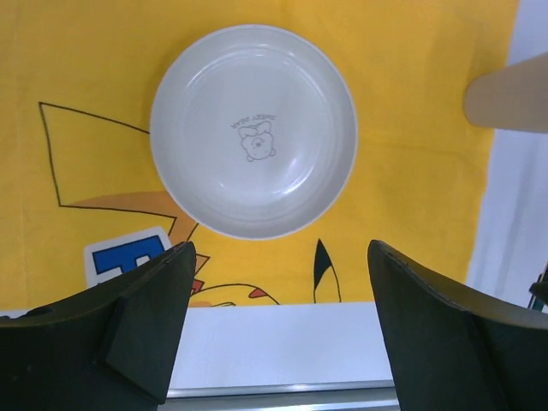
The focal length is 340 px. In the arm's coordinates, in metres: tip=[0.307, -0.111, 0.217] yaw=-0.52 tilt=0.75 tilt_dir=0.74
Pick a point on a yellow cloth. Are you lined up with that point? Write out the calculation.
Yellow cloth: at (84, 57)
Going straight down, the gripper lands at: (229, 195)
Error right in the picture ≈ -0.121 m
Error up in the picture ≈ 0.125 m
Picture right, in the arm's axes = (cos(yaw), sin(yaw)) = (cos(-0.52), sin(-0.52)) = (0.868, -0.497)
Picture up, in the arm's axes = (-sin(yaw), cos(yaw)) = (0.497, 0.868)
Move = error right · picture right + error up · picture up = -0.121 · (0.868, -0.497) + 0.125 · (0.497, 0.868) = (-0.043, 0.169) m
New position = tip + move = (0.307, -0.111) + (-0.043, 0.169) = (0.264, 0.058) m
Length of the move = √((-0.043)² + 0.169²) = 0.174 m
Lined up (within 0.02 m)? 0.174 ≥ 0.02, so no
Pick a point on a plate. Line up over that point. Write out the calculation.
Plate: at (253, 123)
Going straight down, the gripper lands at: (229, 195)
Error right in the picture ≈ 0.026 m
Error up in the picture ≈ 0.070 m
Picture right, in the arm's axes = (cos(yaw), sin(yaw)) = (cos(-0.52), sin(-0.52)) = (0.868, -0.497)
Picture up, in the arm's axes = (-sin(yaw), cos(yaw)) = (0.497, 0.868)
Move = error right · picture right + error up · picture up = 0.026 · (0.868, -0.497) + 0.070 · (0.497, 0.868) = (0.057, 0.048) m
New position = tip + move = (0.307, -0.111) + (0.057, 0.048) = (0.364, -0.063) m
Length of the move = √(0.057² + 0.048²) = 0.075 m
Lined up before the move (within 0.02 m)? 0.075 ≥ 0.02, so no
